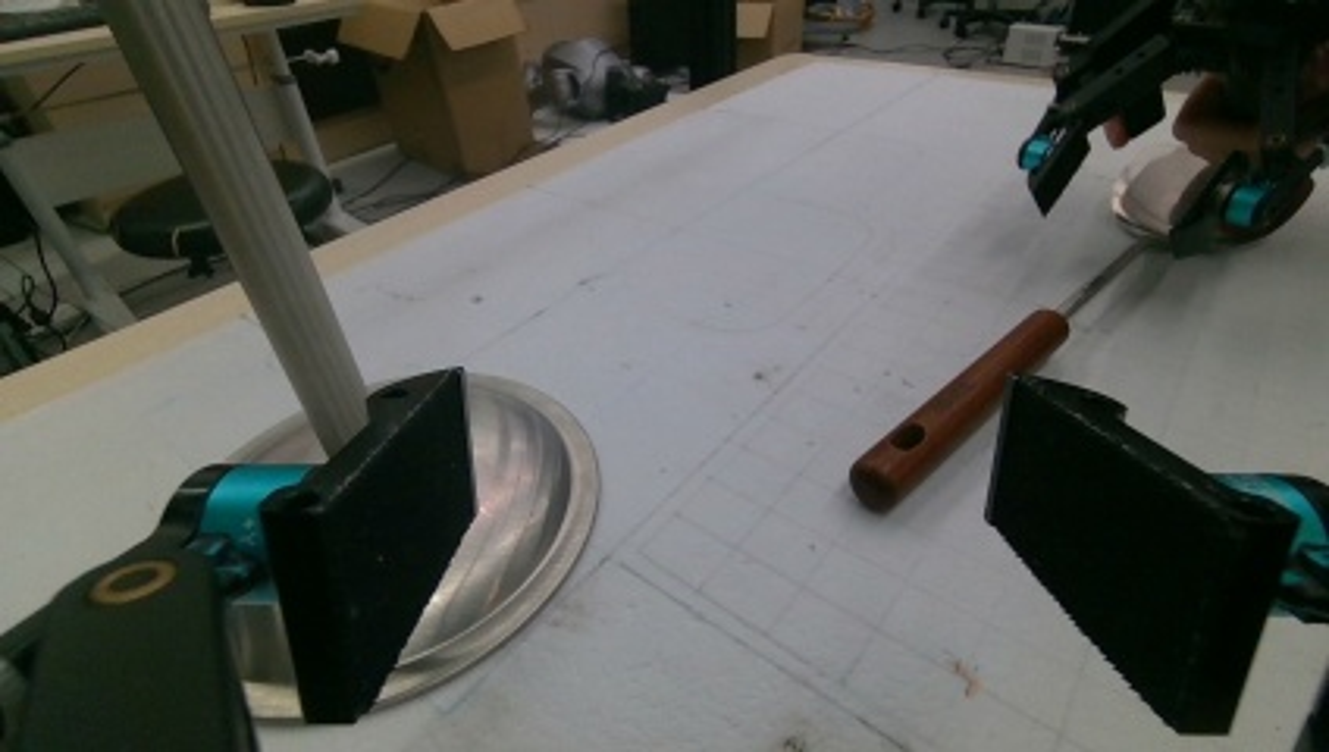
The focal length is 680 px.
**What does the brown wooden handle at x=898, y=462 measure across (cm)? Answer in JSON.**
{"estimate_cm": 1.7}

